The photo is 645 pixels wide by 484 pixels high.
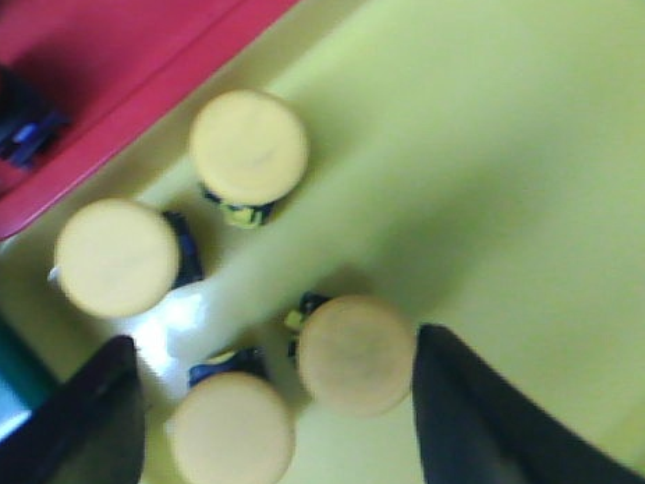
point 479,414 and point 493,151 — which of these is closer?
point 479,414

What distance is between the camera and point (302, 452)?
29.1 centimetres

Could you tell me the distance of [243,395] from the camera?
0.21 m

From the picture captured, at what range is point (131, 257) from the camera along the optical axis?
0.21 m

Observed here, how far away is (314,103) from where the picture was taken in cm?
29.8

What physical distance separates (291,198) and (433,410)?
19.8 cm

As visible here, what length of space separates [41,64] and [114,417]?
236 millimetres

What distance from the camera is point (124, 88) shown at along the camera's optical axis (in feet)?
0.95

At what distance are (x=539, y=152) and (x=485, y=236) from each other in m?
0.04

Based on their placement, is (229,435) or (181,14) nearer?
(229,435)

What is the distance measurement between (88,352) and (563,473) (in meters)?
0.24

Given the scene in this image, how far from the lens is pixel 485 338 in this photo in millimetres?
300

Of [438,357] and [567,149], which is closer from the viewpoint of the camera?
[438,357]

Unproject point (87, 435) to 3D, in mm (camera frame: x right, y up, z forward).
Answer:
(-28, -23, 83)

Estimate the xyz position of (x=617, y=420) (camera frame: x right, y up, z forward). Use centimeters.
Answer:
(12.2, -7.3, 30.3)

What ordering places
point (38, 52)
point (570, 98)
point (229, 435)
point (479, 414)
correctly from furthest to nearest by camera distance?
point (570, 98), point (38, 52), point (229, 435), point (479, 414)

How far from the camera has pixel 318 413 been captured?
29.2 cm

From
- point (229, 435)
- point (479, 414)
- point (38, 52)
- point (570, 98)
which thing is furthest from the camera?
point (570, 98)

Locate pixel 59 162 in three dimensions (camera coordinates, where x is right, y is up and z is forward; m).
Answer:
(-0.101, 0.030, 0.255)

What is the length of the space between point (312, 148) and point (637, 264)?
146 mm

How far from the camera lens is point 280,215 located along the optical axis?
295 mm

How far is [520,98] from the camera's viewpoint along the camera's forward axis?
1.001 feet

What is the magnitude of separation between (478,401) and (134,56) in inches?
9.65
